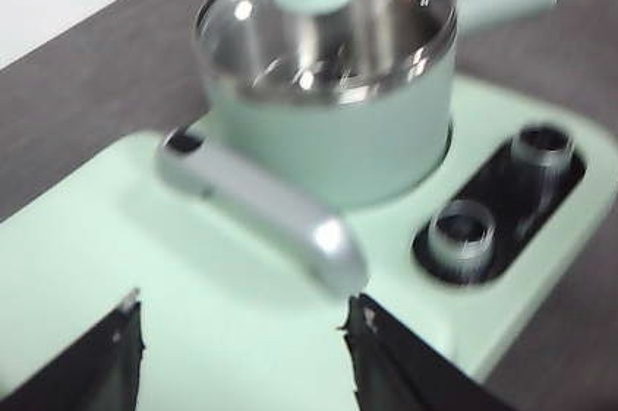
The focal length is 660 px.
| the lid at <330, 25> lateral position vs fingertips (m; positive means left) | -0.049 |
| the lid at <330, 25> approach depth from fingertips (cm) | 28.8 |
